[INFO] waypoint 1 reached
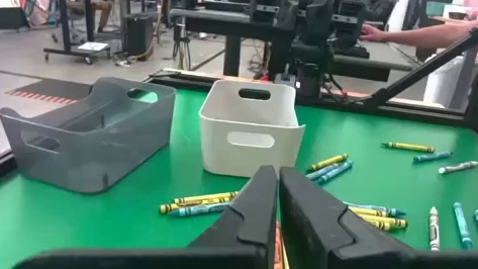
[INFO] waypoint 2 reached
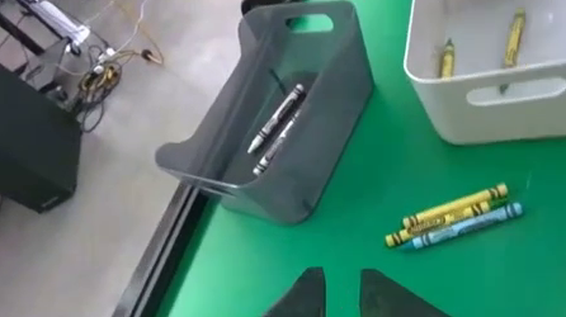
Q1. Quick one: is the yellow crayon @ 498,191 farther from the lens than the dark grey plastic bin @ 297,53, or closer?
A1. closer

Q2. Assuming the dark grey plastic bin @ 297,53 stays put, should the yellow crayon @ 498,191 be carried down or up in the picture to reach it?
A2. up

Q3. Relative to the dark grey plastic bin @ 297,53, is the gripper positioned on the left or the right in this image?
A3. right

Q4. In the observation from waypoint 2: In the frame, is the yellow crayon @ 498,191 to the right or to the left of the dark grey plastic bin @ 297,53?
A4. right

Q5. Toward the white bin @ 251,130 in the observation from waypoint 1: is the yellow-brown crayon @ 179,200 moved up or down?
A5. up

